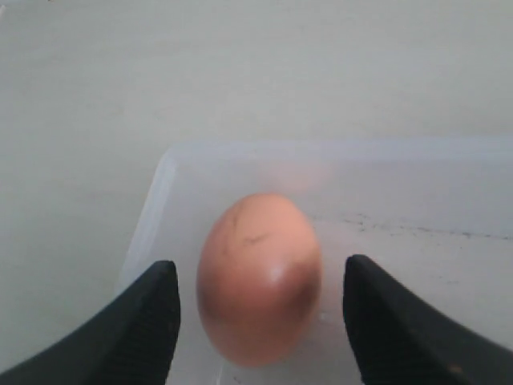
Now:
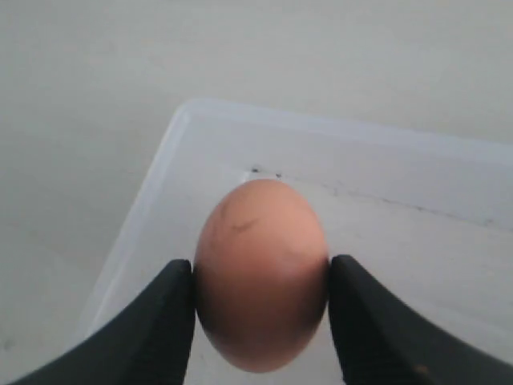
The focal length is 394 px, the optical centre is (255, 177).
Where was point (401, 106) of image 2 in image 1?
[412, 115]
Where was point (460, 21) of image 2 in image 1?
[462, 10]
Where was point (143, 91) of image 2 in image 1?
[146, 153]
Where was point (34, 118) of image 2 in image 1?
[51, 198]
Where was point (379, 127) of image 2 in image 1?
[391, 143]
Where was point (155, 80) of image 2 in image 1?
[156, 140]
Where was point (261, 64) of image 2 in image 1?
[256, 102]
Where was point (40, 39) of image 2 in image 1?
[55, 123]
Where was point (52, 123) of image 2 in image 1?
[67, 201]
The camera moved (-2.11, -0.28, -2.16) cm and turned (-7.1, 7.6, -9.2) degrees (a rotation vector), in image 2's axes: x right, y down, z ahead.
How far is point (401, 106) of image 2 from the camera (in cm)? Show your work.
Same point in image 1: (412, 115)
Lens distortion: small
With the camera's turn undone = (412, 115) rotated by (7.1, -7.6, 9.2) degrees = (369, 89)
Disparity in x = 369 − 401 = -32 px
Pixels from centre = 369 − 255 = 114 px
Depth = (focal length × move right − pixels from centre × move ahead) ÷ disparity = (394 × (-2.11) − 114 × (-2.16)) ÷ (-32) = (-831.34 − (-246.24)) ÷ (-32) = -585.1 ÷ (-32) = 18.3 cm
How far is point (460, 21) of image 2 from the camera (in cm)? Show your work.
Same point in image 1: (462, 10)
Lens distortion: small
With the camera's turn undone = (462, 10) rotated by (7.1, -7.6, 9.2) degrees = (436, -6)
Disparity in y = -6 − 21 = -27 px
Pixels from centre = -6 − 177 = -183 px
Depth = (focal length × move down − pixels from centre × move ahead) ÷ disparity = (394 × (-0.28) − (-183) × (-2.16)) ÷ (-27) = (-110.32 − 395.28) ÷ (-27) = -505.6 ÷ (-27) = 18.7 cm
